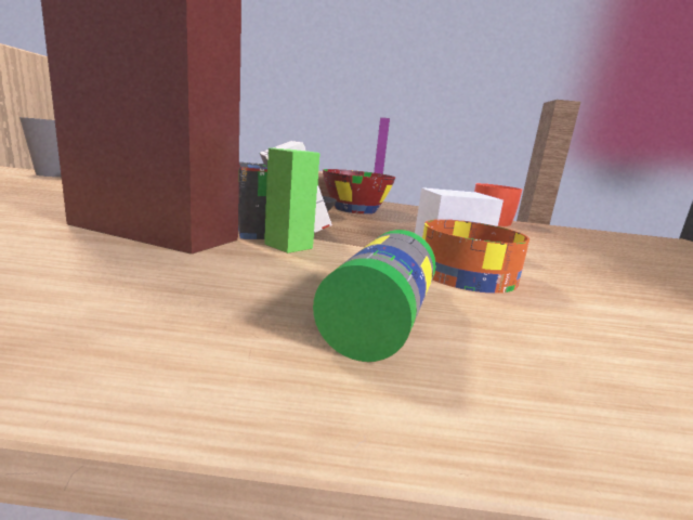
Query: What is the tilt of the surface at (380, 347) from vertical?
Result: 0°.
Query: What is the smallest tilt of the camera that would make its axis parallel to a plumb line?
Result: 73°.
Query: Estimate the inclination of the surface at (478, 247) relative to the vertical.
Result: 0°.
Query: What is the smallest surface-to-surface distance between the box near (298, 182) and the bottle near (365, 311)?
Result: 10.3 centimetres.
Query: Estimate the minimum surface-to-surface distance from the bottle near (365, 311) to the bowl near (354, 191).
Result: 29.3 centimetres.
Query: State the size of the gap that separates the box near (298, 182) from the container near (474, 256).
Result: 11.3 centimetres.
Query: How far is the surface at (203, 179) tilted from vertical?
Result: 0°.
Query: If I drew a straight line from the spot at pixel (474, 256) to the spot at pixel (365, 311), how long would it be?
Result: 16.3 centimetres.
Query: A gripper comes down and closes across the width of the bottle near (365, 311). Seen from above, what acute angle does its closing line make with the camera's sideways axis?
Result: 17°.
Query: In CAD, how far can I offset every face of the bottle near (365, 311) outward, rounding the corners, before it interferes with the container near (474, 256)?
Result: 1.5 centimetres.
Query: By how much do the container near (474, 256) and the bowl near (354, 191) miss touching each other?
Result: 23.2 centimetres.
